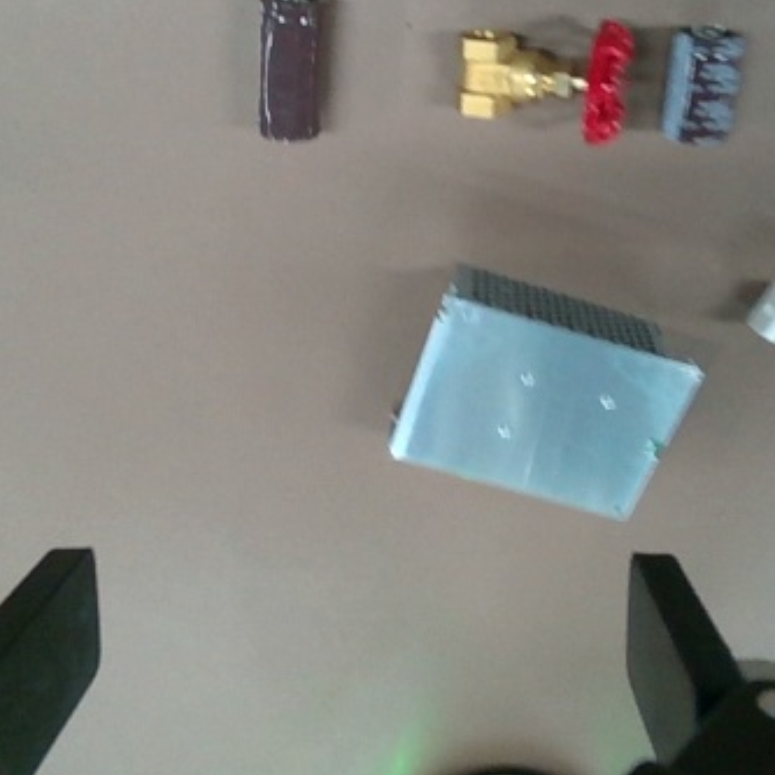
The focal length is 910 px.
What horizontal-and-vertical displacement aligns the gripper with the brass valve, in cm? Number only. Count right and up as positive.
[+4.8, +12.2]
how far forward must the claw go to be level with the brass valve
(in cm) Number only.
23.5
